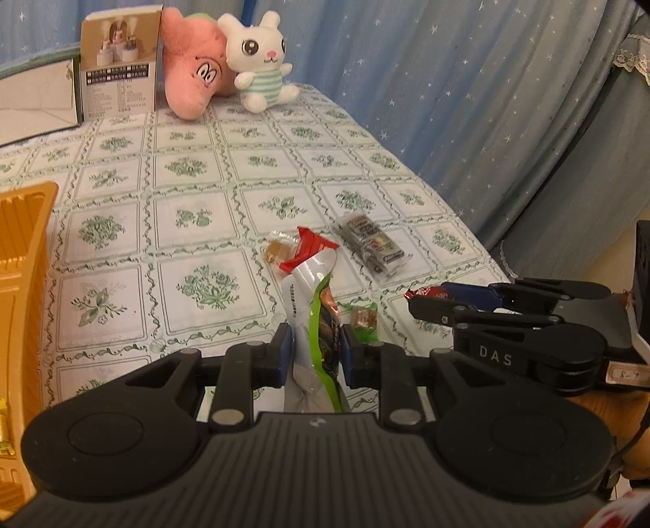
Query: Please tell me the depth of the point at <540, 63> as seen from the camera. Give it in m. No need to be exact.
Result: Estimated at 0.66 m.
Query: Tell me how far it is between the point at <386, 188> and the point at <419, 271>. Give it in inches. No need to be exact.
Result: Somewhere around 6 in.
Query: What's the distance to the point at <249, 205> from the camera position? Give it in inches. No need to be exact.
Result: The point at <249, 205> sits about 13 in away.
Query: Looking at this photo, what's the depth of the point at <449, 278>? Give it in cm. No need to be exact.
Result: I'd say 34 cm.
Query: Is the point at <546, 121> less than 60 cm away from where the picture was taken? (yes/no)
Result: no
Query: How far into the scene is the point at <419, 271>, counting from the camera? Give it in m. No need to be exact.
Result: It's roughly 0.33 m from the lens.
